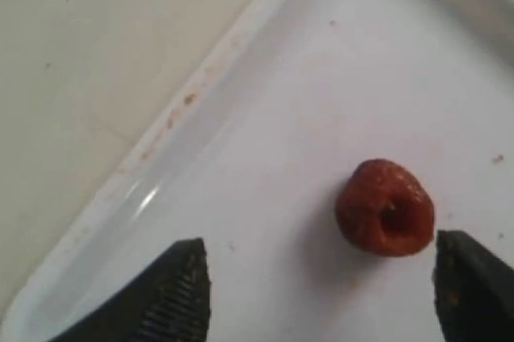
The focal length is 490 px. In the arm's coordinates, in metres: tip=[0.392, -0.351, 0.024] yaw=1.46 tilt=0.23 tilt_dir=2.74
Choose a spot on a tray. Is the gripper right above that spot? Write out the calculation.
Tray: at (393, 43)
Spot straight below the gripper: (311, 223)
Error right in the image ≈ 0.025 m
Error up in the image ≈ 0.056 m
Image right, in the arm's axes = (cos(yaw), sin(yaw)) = (cos(1.46), sin(1.46)) = (0.111, 0.994)
Image up, in the arm's axes = (-sin(yaw), cos(yaw)) = (-0.994, 0.111)
Move = error right × image right + error up × image up = 0.025 × (0.111, 0.994) + 0.056 × (-0.994, 0.111) = (-0.053, 0.031) m
Goal = tip + move = (0.392, -0.351) + (-0.053, 0.031) = (0.339, -0.320) m
Distance to move = √((-0.053)² + 0.031²) = 0.061 m
Lined up (within 0.02 m)? 0.061 ≥ 0.02, so no
